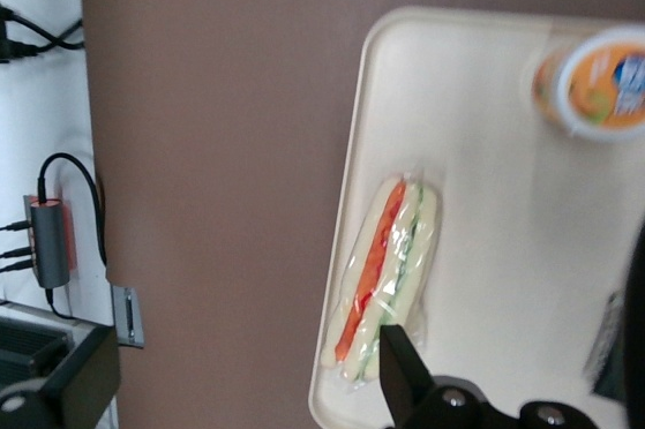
[INFO] fingertip plane to the tray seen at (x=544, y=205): 0.17 meters
[INFO] the tray side relative to gripper (left/right): Right
